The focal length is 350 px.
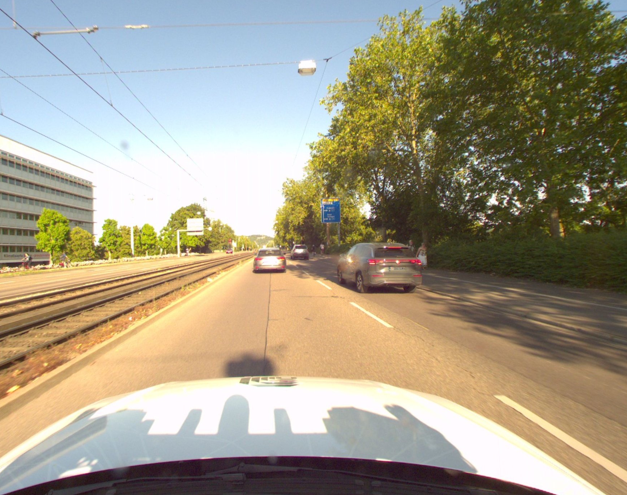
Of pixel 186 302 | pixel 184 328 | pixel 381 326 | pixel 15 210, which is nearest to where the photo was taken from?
pixel 184 328

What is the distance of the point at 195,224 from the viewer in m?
73.4

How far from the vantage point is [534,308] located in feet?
28.6

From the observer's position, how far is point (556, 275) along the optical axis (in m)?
12.7

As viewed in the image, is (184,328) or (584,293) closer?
(184,328)

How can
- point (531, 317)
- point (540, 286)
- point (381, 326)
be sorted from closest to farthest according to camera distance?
point (381, 326) → point (531, 317) → point (540, 286)

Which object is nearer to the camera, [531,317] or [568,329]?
[568,329]

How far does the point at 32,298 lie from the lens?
10779 mm

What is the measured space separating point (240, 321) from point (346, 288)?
643cm

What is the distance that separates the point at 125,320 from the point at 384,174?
3051cm

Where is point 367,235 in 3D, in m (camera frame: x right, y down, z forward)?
(7.65, -1.77, 54.11)

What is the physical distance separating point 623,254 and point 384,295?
6.44m

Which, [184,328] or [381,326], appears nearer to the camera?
[184,328]

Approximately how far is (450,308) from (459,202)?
13639 mm

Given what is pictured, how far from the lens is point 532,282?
524 inches

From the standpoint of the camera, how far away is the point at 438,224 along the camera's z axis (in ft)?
76.0

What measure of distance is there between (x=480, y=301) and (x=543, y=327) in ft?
8.65

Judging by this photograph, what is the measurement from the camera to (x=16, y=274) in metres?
26.3

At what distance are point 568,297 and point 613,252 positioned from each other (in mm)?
2345

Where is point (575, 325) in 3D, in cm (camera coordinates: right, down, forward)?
(465, 139, 713)

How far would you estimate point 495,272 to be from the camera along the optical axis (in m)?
16.2

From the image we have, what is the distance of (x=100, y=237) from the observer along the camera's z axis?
4894cm

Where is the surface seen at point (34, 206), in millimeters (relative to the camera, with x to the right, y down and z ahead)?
(-61294, -8900, 68676)
